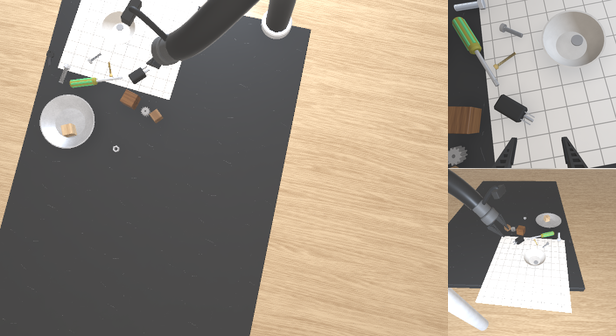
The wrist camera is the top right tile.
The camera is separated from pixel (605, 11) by 0.30 meters.
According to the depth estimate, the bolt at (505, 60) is 0.29 meters from the camera.
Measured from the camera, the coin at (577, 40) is 0.28 meters away.
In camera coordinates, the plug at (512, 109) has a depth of 0.25 meters.
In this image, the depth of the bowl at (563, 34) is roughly 0.29 meters.
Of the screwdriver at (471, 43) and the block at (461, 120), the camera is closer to the block.
